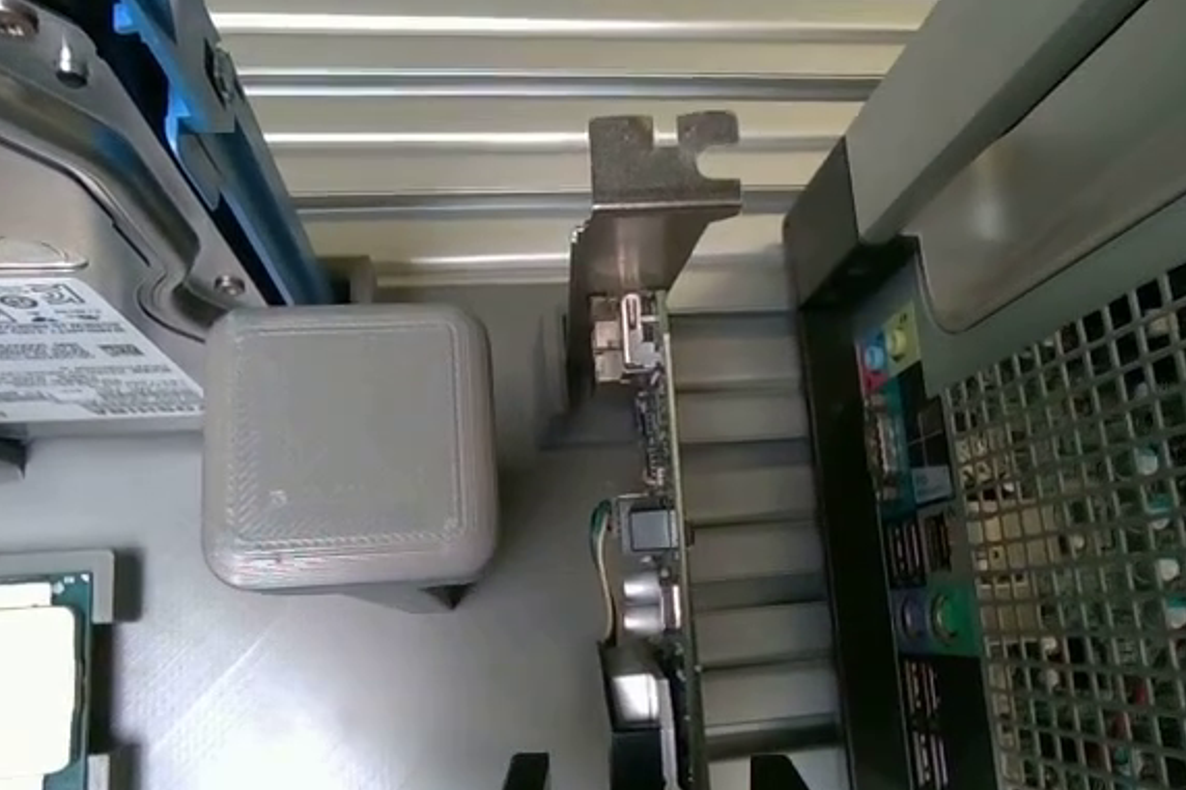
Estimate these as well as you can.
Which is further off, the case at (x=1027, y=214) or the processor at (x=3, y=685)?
The processor.
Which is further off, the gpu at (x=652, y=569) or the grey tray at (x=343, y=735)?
The grey tray.
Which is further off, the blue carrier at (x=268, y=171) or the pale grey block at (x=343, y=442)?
The blue carrier.
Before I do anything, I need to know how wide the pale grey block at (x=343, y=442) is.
2.8 cm.
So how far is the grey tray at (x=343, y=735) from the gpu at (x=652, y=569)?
10.5 cm.
